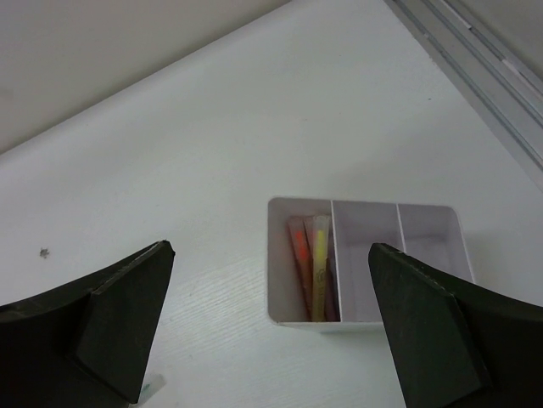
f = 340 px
Question: What's the camera depth reading for the point at (338, 75)? Reply in plain English.
Answer: Maybe 45.8 cm.

Question: I'd like the distance from the camera to the point at (428, 291). Reply in plain English.
Answer: About 9.3 cm from the camera.

Question: Give the depth of the point at (385, 133) relative to the camera. Reply in plain English.
Answer: 40.0 cm, roughly.

Question: does the camera sit more than 40 cm from the point at (532, 241)
Answer: no

Question: Report the point-to-point distance between the point at (246, 191) and the point at (338, 75). Reply in plain English.
Answer: It comes to 20.5 cm.

Question: Estimate the camera's range to the point at (246, 191). Reply in plain English.
Answer: It's about 42.9 cm away.

Question: What's the z-distance of the point at (267, 80) from the camera? Reply in plain English.
Answer: About 49.6 cm from the camera.

